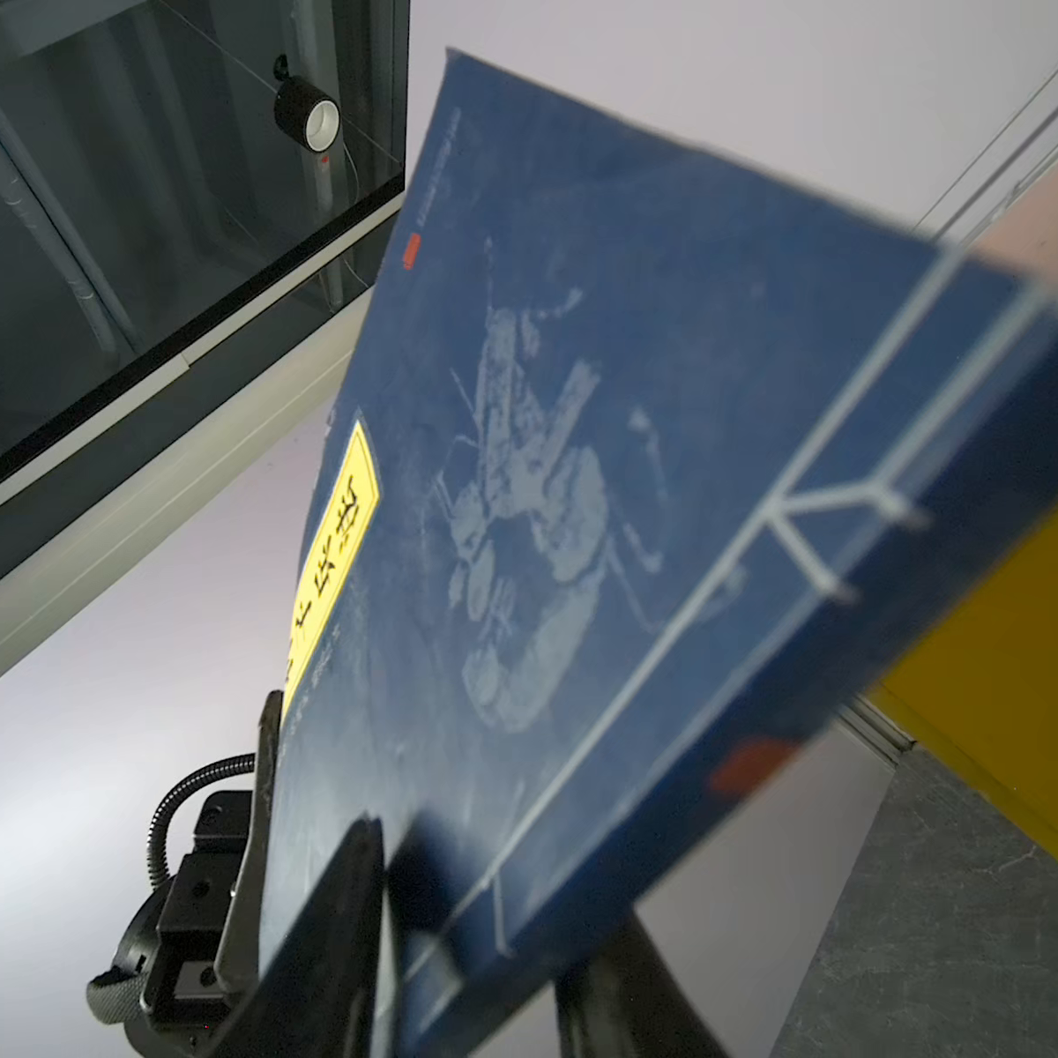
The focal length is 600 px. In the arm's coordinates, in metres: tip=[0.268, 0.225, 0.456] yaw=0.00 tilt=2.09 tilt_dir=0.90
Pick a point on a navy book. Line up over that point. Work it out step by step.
Navy book: pixel (711, 424)
Going straight down, the gripper lands at: (458, 848)
Offset right in the image ≈ 0.044 m
Offset up in the image ≈ -0.059 m (measured in the arm's xy plane; from this camera angle, the point appears above the landing spot)
Image right, in the arm's axes = (cos(yaw), sin(yaw)) = (cos(0.00), sin(0.00)) = (1.000, 0.000)
Image up, in the arm's axes = (-sin(yaw), cos(yaw)) = (0.000, 1.000)
Move = offset right × image right + offset up × image up = 0.044 × (1.000, 0.000) + (-0.059) × (0.000, 1.000) = (0.044, -0.059) m
New position = tip + move = (0.268, 0.225) + (0.044, -0.059) = (0.312, 0.166) m
Distance to move = √(0.044² + (-0.059)²) = 0.074 m
Already lined up (within 0.02 m)? 0.074 ≥ 0.02, so no
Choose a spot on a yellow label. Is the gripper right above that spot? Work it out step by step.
Yellow label: pixel (353, 501)
Going straight down, the gripper lands at: (458, 848)
Offset right in the image ≈ 0.033 m (measured in the arm's xy plane; from this camera angle, the point appears left of the landing spot)
Offset up in the image ≈ 0.037 m
Image right, in the arm's axes = (cos(yaw), sin(yaw)) = (cos(0.00), sin(0.00)) = (1.000, 0.000)
Image up, in the arm's axes = (-sin(yaw), cos(yaw)) = (0.000, 1.000)
Move = offset right × image right + offset up × image up = 0.033 × (1.000, 0.000) + 0.037 × (0.000, 1.000) = (0.033, 0.037) m
New position = tip + move = (0.268, 0.225) + (0.033, 0.037) = (0.301, 0.262) m
Distance to move = √(0.033² + 0.037²) = 0.050 m
Lined up (within 0.02 m)? 0.050 ≥ 0.02, so no
